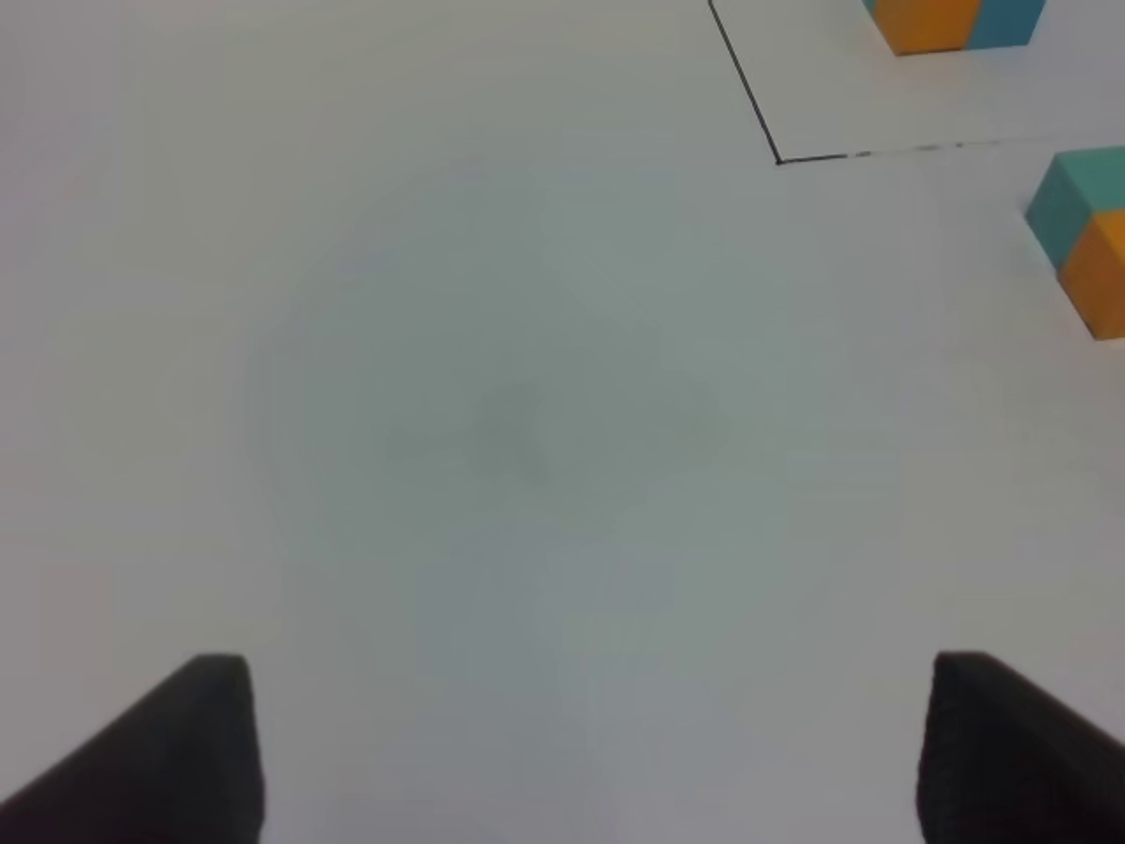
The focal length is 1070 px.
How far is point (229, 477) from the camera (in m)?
0.424
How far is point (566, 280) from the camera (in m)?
0.487
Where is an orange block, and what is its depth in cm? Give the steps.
Position in the image: (1092, 276)
Endpoints: (1092, 218), (1092, 333)
Size in the image = 333 - 218 = 115 px
True size ~ 4.9 cm
Distance = focal length * true size / size in the image = 1070 * 4.9 / 115 = 45.6 cm
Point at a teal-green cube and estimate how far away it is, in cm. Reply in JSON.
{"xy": [1083, 183], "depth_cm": 47.2}
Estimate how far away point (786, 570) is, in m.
0.399
